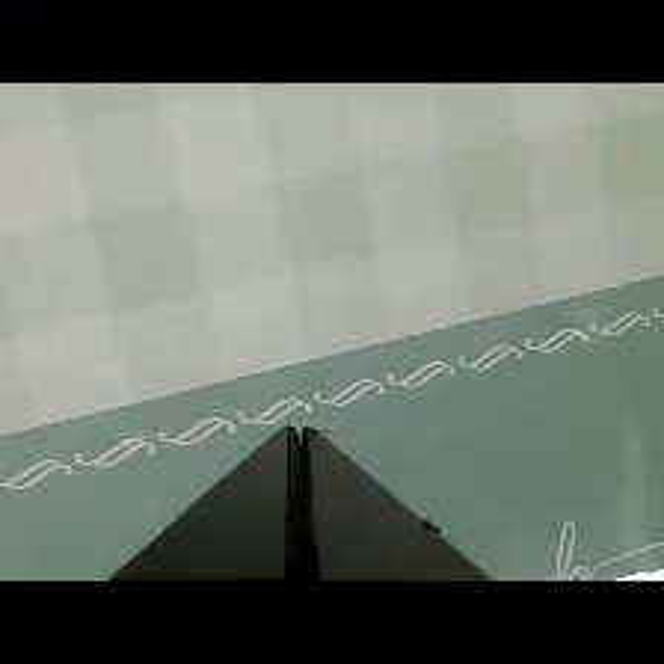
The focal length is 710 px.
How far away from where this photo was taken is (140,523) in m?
0.298

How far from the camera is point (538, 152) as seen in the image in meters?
0.323

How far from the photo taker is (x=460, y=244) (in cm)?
31.8

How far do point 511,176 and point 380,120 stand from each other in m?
0.065

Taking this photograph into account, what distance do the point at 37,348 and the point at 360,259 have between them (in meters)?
0.139

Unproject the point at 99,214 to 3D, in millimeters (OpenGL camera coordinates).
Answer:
(-85, 52, -287)

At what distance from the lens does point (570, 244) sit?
329mm

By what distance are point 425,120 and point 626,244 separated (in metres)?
0.113

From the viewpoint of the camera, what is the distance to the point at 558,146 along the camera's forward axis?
32.4 centimetres

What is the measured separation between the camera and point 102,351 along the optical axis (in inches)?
11.44

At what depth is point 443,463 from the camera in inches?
12.78

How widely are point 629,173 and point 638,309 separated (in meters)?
0.064

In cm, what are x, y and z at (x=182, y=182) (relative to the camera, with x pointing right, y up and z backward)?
(-5.2, 6.6, -29.3)

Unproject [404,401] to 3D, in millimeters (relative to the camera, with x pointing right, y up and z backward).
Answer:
(43, -26, -319)

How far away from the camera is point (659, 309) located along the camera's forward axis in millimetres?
340

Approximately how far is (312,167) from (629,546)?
0.237 metres

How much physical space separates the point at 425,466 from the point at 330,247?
0.108 meters

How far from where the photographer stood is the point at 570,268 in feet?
1.082
